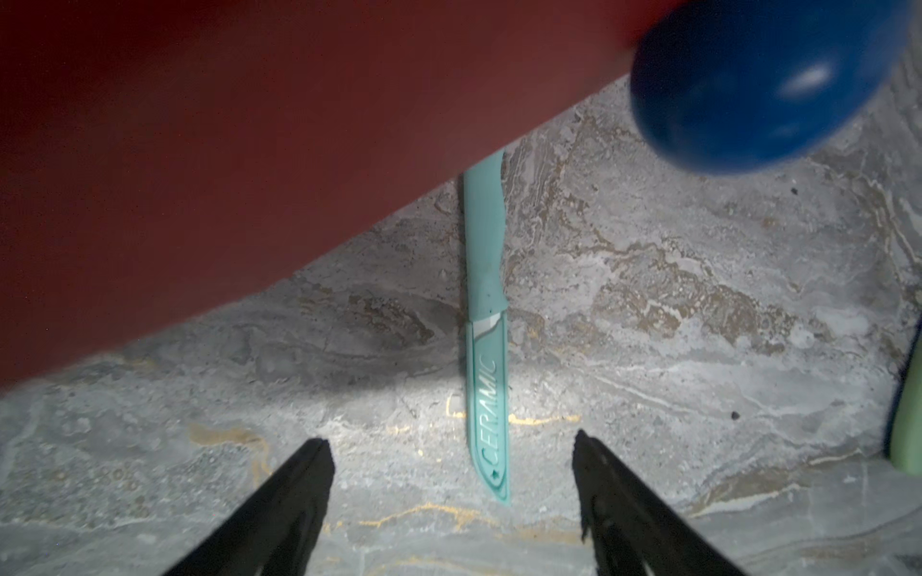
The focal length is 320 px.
1. does the teal knife at column 484, row 209 fall within 5 centimeters of gripper tips
no
